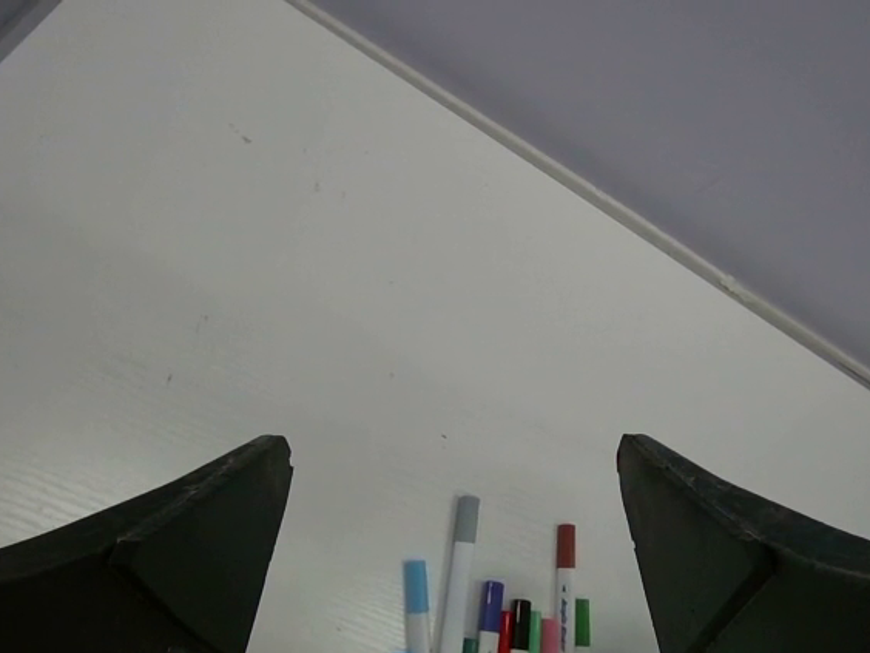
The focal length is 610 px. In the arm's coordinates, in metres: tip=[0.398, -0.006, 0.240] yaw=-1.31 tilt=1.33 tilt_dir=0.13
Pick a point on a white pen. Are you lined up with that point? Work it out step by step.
White pen: at (466, 508)
Spot straight below the gripper: (274, 552)
Offset right in the image ≈ 0.116 m
Offset up in the image ≈ 0.034 m
Image right, in the arm's axes = (cos(yaw), sin(yaw)) = (cos(-1.31), sin(-1.31)) = (0.258, -0.966)
Image up, in the arm's axes = (-sin(yaw), cos(yaw)) = (0.966, 0.258)
Move = offset right * image right + offset up * image up = 0.116 * (0.258, -0.966) + 0.034 * (0.966, 0.258) = (0.063, -0.103) m
New position = tip + move = (0.398, -0.006) + (0.063, -0.103) = (0.461, -0.109) m
Length of the move = sqrt(0.063^2 + (-0.103)^2) = 0.121 m
Lined up (within 0.02 m)? 0.121 >= 0.02, so no
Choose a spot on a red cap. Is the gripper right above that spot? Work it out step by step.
Red cap: at (566, 531)
Spot straight below the gripper: (274, 552)
Offset right in the image ≈ 0.196 m
Offset up in the image ≈ 0.025 m
Image right, in the arm's axes = (cos(yaw), sin(yaw)) = (cos(-1.31), sin(-1.31)) = (0.258, -0.966)
Image up, in the arm's axes = (-sin(yaw), cos(yaw)) = (0.966, 0.258)
Move = offset right * image right + offset up * image up = 0.196 * (0.258, -0.966) + 0.025 * (0.966, 0.258) = (0.075, -0.183) m
New position = tip + move = (0.398, -0.006) + (0.075, -0.183) = (0.473, -0.189) m
Length of the move = sqrt(0.075^2 + (-0.183)^2) = 0.198 m
Lined up (within 0.02 m)? 0.198 >= 0.02, so no
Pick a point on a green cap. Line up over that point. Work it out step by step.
Green cap: at (583, 629)
Spot straight below the gripper: (274, 552)
Offset right in the image ≈ 0.208 m
Offset up in the image ≈ -0.038 m
Image right, in the arm's axes = (cos(yaw), sin(yaw)) = (cos(-1.31), sin(-1.31)) = (0.258, -0.966)
Image up, in the arm's axes = (-sin(yaw), cos(yaw)) = (0.966, 0.258)
Move = offset right * image right + offset up * image up = 0.208 * (0.258, -0.966) + (-0.038) * (0.966, 0.258) = (0.017, -0.211) m
New position = tip + move = (0.398, -0.006) + (0.017, -0.211) = (0.415, -0.217) m
Length of the move = sqrt(0.017^2 + (-0.211)^2) = 0.212 m
Lined up before moving (within 0.02 m)? 0.212 >= 0.02, so no
